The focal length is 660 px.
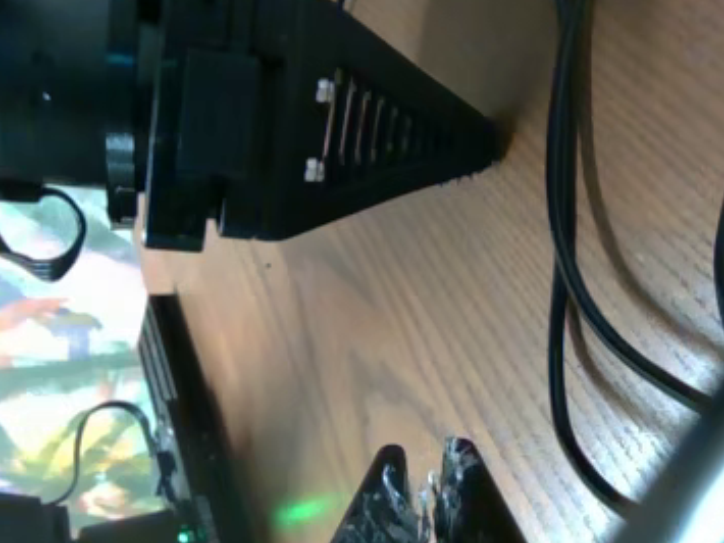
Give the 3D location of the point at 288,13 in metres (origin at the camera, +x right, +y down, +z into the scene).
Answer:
(-0.017, -0.061, 0.158)

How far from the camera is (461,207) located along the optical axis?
0.228 meters

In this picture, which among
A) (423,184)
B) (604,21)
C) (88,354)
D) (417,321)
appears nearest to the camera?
(604,21)

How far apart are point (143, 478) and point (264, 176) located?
0.357 m

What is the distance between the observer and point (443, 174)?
20.2 centimetres

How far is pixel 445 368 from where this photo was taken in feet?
0.775

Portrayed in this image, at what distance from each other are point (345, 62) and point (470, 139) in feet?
0.166

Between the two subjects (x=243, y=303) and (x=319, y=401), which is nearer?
(x=319, y=401)

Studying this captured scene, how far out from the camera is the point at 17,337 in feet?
3.261

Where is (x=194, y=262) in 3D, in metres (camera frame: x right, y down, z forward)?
(-0.119, -0.007, 0.486)

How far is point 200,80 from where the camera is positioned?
0.154 meters

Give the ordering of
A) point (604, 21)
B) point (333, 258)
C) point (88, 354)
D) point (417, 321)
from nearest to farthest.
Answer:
point (604, 21)
point (417, 321)
point (333, 258)
point (88, 354)

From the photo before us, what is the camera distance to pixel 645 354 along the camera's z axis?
0.165 meters

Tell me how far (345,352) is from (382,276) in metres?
0.046

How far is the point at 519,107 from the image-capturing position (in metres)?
0.203

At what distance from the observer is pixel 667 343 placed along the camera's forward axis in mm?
159

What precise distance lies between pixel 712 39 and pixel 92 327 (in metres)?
1.026

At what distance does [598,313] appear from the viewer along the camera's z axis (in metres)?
0.175

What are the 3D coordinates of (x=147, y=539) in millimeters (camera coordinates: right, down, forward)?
(-120, 152, 384)

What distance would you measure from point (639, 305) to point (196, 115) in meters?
0.119

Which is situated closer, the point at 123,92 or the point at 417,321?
the point at 123,92

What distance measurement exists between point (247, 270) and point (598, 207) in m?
0.260

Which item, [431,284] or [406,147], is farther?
[431,284]
